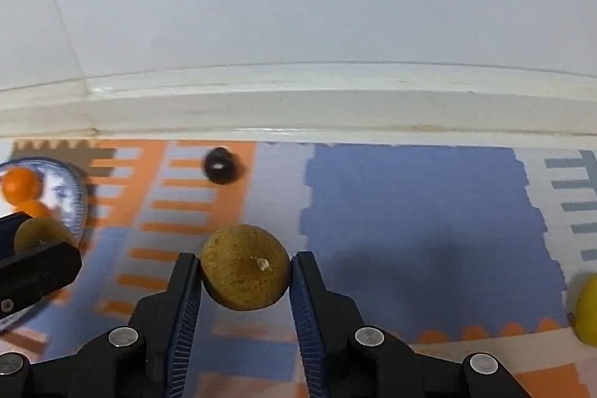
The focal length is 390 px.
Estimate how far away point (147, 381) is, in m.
0.071
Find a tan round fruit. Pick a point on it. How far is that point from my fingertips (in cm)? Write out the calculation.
Where the fingertips would meet: at (248, 266), depth ≈ 12.9 cm
Tan round fruit: at (247, 270), depth ≈ 11.2 cm
Ahead = object depth - fingertip depth = 11.2 - 12.9 = -1.7 cm
Right of the fingertips ≈ 0.0 cm
Down from the fingertips ≈ -0.4 cm
Total distance = √(ahead² + right² + down²) = √((-1.7)² + 0.0² + (-0.4)²) = 1.7 cm
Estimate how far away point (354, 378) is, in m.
0.071
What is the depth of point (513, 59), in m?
0.286
